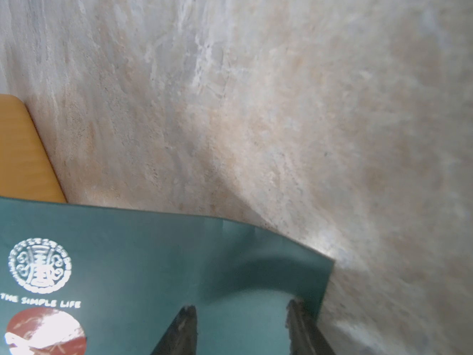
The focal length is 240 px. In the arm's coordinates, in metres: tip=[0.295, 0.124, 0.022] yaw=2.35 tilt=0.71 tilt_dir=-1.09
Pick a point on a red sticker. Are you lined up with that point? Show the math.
Red sticker: at (45, 337)
Where the gripper would land if lowered vertically: (258, 298)
Offset right in the image: about -0.092 m
Offset up in the image: about -0.034 m
Image right, in the arm's axes = (cos(yaw), sin(yaw)) = (cos(2.35), sin(2.35)) = (-0.703, 0.711)
Image up, in the arm's axes = (-sin(yaw), cos(yaw)) = (-0.711, -0.703)
Move = offset right * image right + offset up * image up = -0.092 * (-0.703, 0.711) + (-0.034) * (-0.711, -0.703) = (0.089, -0.042) m
Target = tip + move = (0.295, 0.124) + (0.089, -0.042) = (0.384, 0.082) m
Length of the move = sqrt(0.089^2 + (-0.042)^2) = 0.098 m
Lined up (within 0.02 m)? 0.098 >= 0.02, so no
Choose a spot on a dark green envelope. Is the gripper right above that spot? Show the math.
Dark green envelope: at (116, 266)
Where the gripper would land if lowered vertically: (258, 298)
Offset right in the image: about -0.062 m
Offset up in the image: about 0.005 m
Image right, in the arm's axes = (cos(yaw), sin(yaw)) = (cos(2.35), sin(2.35)) = (-0.703, 0.711)
Image up, in the arm's axes = (-sin(yaw), cos(yaw)) = (-0.711, -0.703)
Move = offset right * image right + offset up * image up = -0.062 * (-0.703, 0.711) + 0.005 * (-0.711, -0.703) = (0.040, -0.048) m
Target = tip + move = (0.295, 0.124) + (0.040, -0.048) = (0.335, 0.076) m
Length of the move = sqrt(0.040^2 + (-0.048)^2) = 0.062 m
Lined up (within 0.02 m)? 0.062 >= 0.02, so no
